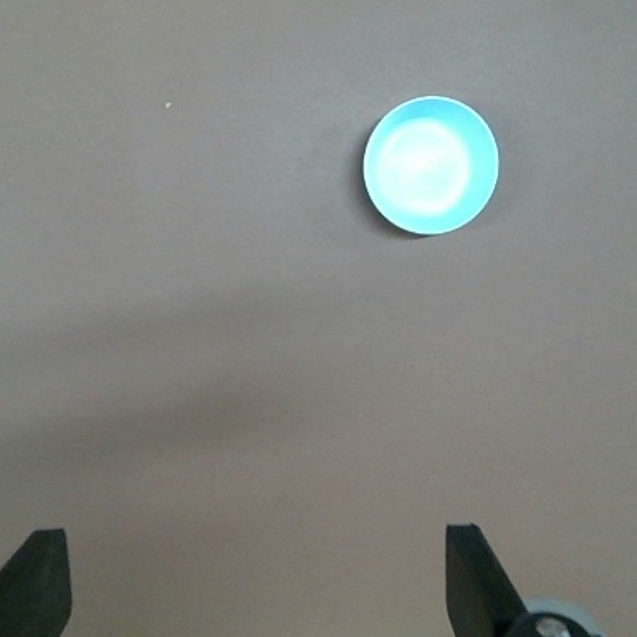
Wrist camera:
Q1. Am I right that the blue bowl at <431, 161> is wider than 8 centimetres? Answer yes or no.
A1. yes

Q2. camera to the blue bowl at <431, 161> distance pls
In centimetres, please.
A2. 59.8 centimetres

